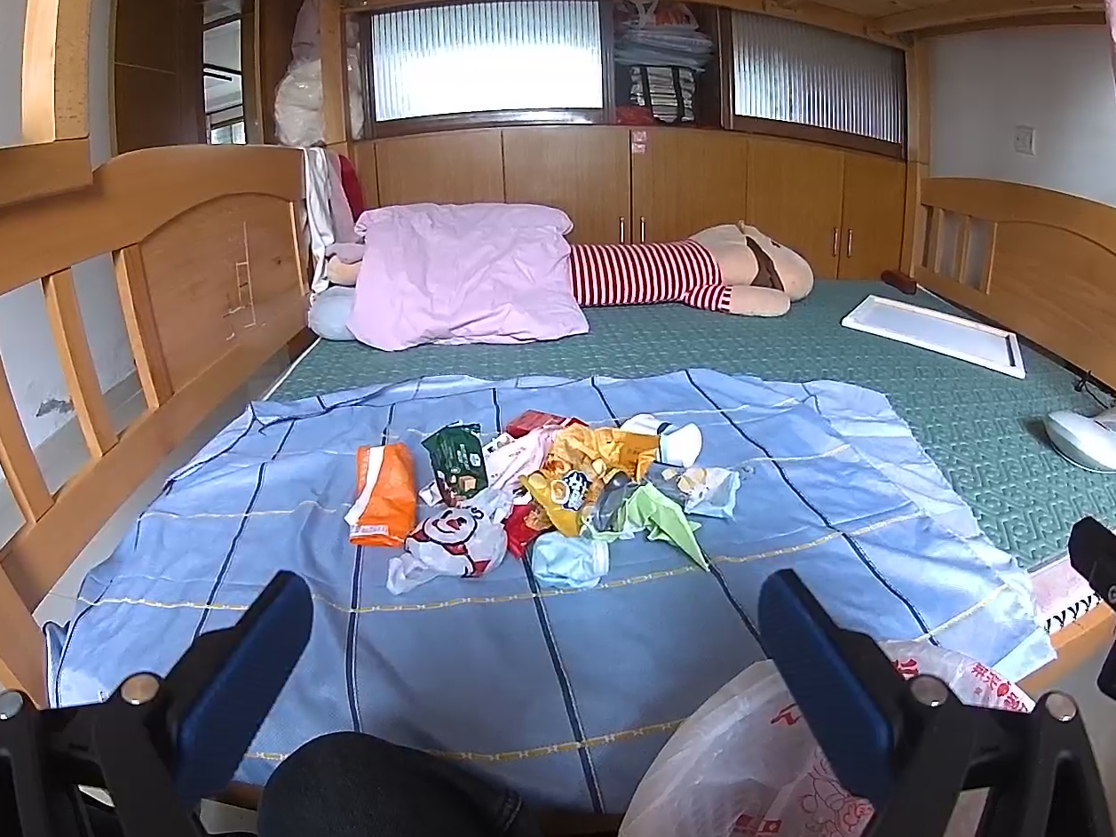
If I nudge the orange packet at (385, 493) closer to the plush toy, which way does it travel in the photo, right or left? right
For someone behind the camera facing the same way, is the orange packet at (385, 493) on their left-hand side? yes
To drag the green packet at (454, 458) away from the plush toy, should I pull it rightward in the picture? no
